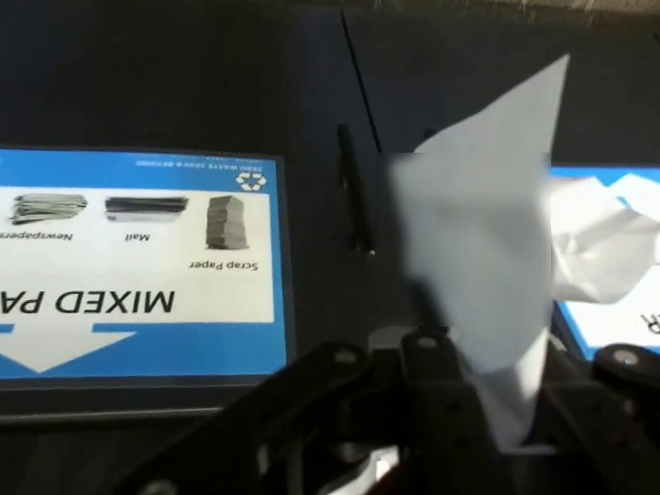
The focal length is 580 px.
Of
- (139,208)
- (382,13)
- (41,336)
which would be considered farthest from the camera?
(382,13)

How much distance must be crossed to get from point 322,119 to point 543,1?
0.51 m

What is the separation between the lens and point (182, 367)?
352 millimetres

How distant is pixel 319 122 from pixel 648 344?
34.9cm

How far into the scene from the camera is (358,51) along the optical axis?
2.331 feet

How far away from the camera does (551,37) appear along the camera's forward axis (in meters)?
0.83

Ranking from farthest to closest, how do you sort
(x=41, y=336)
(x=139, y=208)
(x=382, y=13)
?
1. (x=382, y=13)
2. (x=139, y=208)
3. (x=41, y=336)

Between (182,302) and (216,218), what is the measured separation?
0.09 meters

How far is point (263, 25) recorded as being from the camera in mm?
731

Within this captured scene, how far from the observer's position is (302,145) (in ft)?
1.78

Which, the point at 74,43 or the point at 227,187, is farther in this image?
the point at 74,43

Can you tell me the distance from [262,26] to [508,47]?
33.3cm

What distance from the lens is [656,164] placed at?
1.980 feet

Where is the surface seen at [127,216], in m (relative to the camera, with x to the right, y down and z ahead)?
(-0.153, -0.024, 0.440)

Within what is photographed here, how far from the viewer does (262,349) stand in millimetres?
369

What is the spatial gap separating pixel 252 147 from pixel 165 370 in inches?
9.66

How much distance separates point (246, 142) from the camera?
1.746ft

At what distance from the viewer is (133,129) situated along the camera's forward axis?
0.53 meters

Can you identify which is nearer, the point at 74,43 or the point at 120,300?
the point at 120,300

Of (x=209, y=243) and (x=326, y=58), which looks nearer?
(x=209, y=243)

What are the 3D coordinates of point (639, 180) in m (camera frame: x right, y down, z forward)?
(0.308, -0.067, 0.572)

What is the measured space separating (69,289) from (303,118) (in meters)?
0.29

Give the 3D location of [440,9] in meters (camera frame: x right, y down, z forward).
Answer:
(0.168, -0.362, 0.870)
